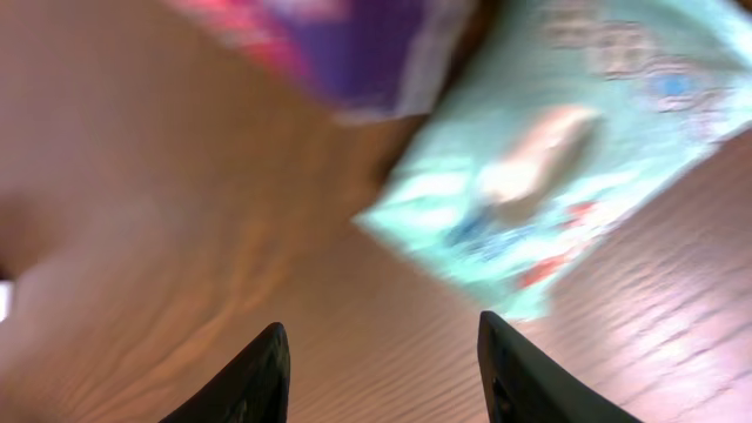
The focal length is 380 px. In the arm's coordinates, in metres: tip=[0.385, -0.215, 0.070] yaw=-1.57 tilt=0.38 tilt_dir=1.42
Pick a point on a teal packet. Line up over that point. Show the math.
Teal packet: pixel (643, 60)
Going straight down, the gripper lands at: (444, 225)
Gap right in the image: about 0.059 m
Gap up in the image: about 0.068 m
Image right, in the arm's axes = (cos(yaw), sin(yaw)) = (cos(-1.57), sin(-1.57)) = (0.001, -1.000)
Image up, in the arm's axes = (-sin(yaw), cos(yaw)) = (1.000, 0.001)
Move = gap right * image right + gap up * image up = 0.059 * (0.001, -1.000) + 0.068 * (1.000, 0.001) = (0.068, -0.059) m
New position = tip + move = (0.385, -0.215) + (0.068, -0.059) = (0.453, -0.274) m
Length of the move = sqrt(0.068^2 + (-0.059)^2) = 0.090 m
Lined up to begin with (within 0.02 m)? 0.090 >= 0.02, so no
